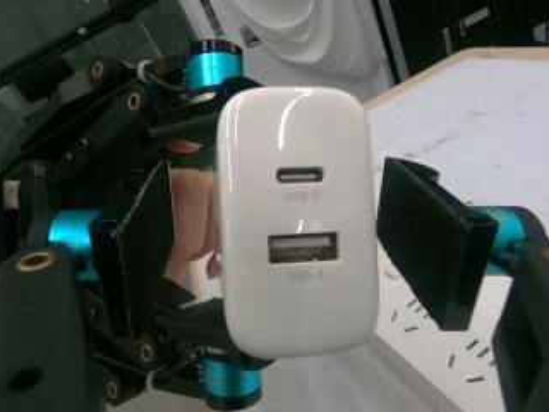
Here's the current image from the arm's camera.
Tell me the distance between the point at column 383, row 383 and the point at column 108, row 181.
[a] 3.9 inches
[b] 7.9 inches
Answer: [b] 7.9 inches
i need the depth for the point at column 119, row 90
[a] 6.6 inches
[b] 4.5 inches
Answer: [b] 4.5 inches
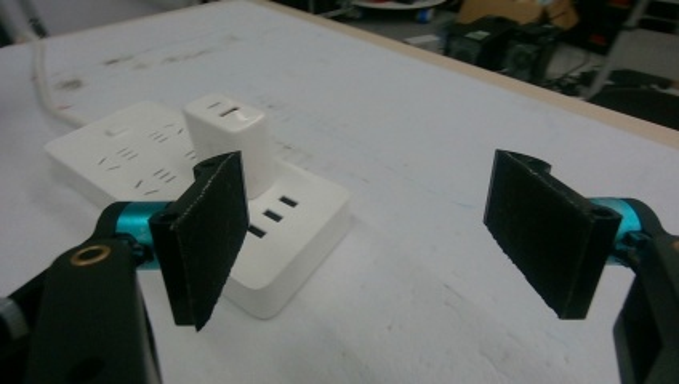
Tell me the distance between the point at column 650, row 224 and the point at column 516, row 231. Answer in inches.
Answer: 1.1 inches
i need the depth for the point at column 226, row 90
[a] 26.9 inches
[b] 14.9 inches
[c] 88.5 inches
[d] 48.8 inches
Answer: [b] 14.9 inches
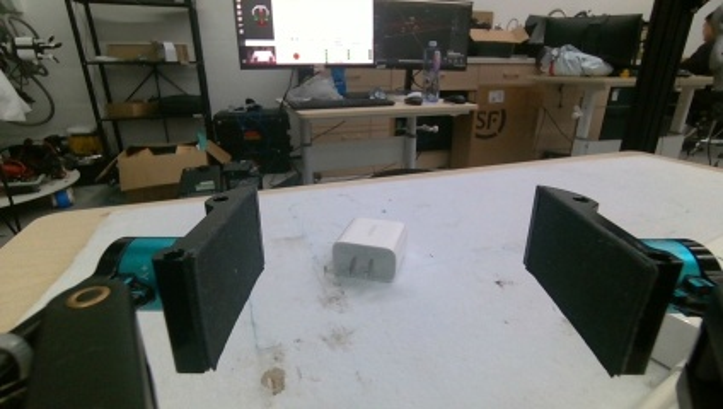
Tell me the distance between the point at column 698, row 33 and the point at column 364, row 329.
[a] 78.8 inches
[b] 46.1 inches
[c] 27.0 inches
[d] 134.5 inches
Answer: [d] 134.5 inches
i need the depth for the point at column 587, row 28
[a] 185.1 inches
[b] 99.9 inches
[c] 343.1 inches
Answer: [b] 99.9 inches
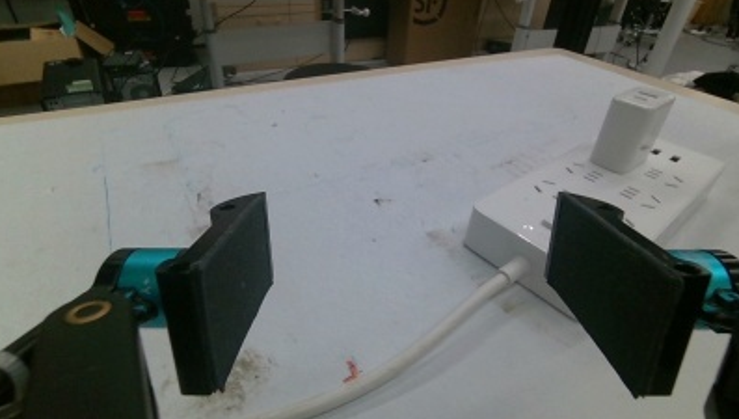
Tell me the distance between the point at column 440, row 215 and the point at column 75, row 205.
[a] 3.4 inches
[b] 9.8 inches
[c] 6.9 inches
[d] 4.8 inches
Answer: [b] 9.8 inches
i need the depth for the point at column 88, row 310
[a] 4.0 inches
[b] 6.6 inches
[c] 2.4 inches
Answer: [c] 2.4 inches
